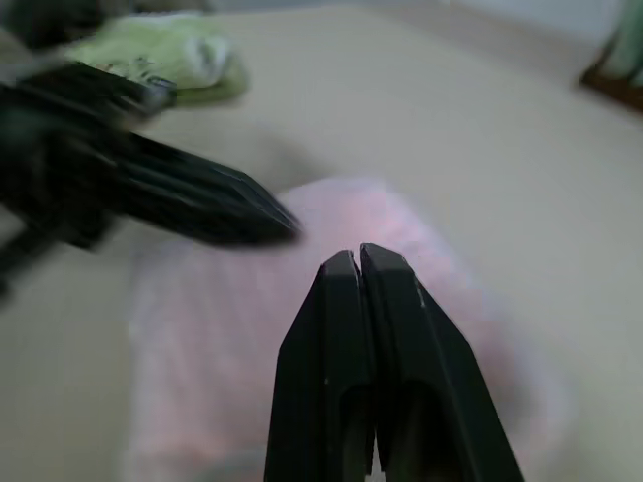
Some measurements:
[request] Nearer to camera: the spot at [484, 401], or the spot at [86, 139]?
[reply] the spot at [484, 401]
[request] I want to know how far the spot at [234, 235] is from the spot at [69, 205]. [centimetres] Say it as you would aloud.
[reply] six centimetres
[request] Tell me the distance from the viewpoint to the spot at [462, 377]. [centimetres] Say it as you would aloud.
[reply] six centimetres
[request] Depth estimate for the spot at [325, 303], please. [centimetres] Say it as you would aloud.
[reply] seven centimetres
